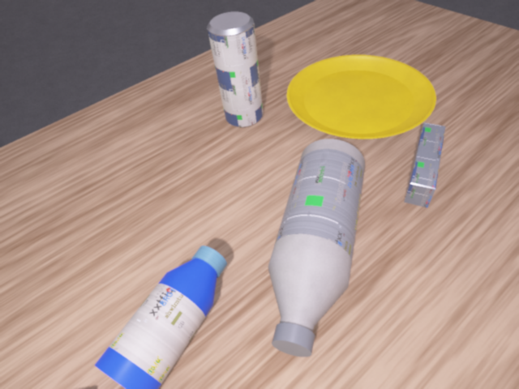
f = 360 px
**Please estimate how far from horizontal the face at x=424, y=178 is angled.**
about 0°

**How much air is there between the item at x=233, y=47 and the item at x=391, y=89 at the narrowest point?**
about 3.5 cm

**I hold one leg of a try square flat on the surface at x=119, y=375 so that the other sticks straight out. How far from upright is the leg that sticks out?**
about 16°

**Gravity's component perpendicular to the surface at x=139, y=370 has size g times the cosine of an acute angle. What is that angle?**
about 38°

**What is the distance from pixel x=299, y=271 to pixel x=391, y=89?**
about 35.1 cm

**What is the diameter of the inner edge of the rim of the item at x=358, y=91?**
about 19.1 cm

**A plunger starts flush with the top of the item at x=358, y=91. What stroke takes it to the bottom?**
about 1.2 cm

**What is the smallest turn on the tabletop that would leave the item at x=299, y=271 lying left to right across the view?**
about 74°

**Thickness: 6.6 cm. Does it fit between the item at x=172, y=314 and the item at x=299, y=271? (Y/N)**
N

